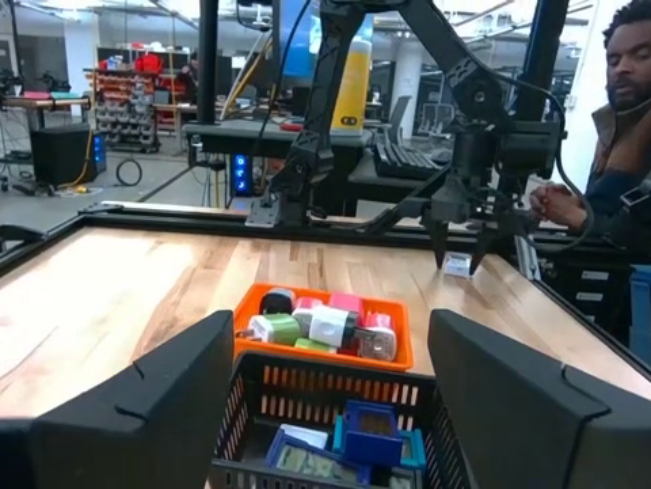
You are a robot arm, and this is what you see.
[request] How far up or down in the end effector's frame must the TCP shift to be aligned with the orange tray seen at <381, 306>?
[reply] Move the gripper 5.4 in down.
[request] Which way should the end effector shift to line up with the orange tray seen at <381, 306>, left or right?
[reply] From what I can see, right.
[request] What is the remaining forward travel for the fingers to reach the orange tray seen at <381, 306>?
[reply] 10.9 in along the approach axis.
